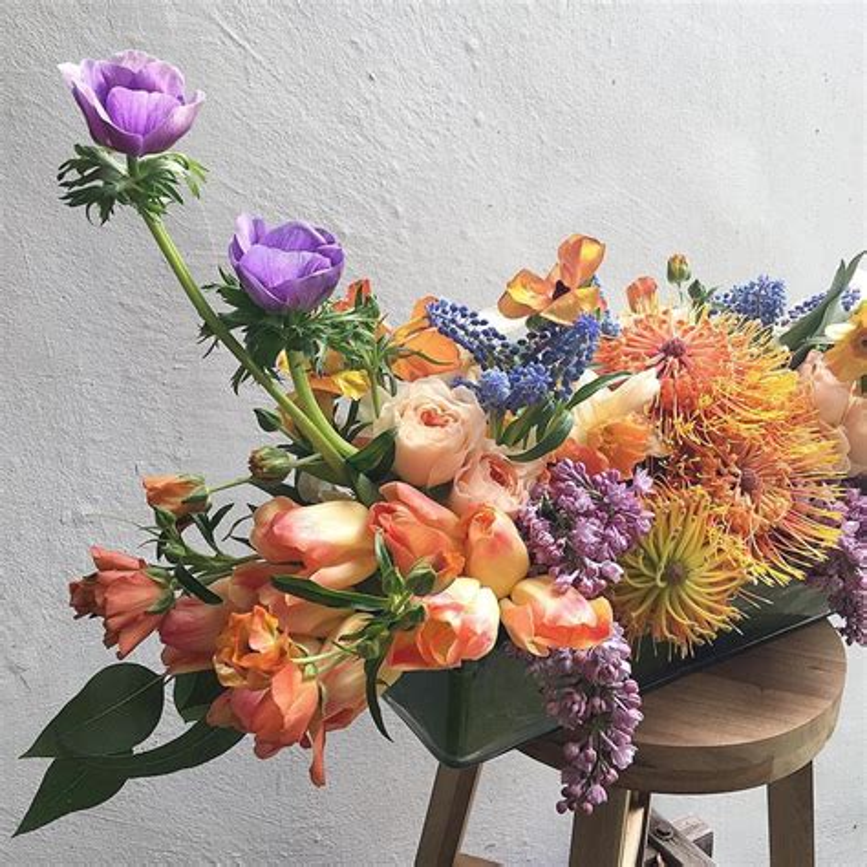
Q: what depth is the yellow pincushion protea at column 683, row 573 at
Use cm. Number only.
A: 101.9
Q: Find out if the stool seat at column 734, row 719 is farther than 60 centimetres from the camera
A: Yes
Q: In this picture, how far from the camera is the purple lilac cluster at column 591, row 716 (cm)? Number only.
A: 97.1
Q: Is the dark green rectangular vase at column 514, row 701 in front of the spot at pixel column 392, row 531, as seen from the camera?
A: No
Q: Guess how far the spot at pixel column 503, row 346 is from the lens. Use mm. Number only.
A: 1016
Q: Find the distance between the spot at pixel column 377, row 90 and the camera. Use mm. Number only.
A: 1453
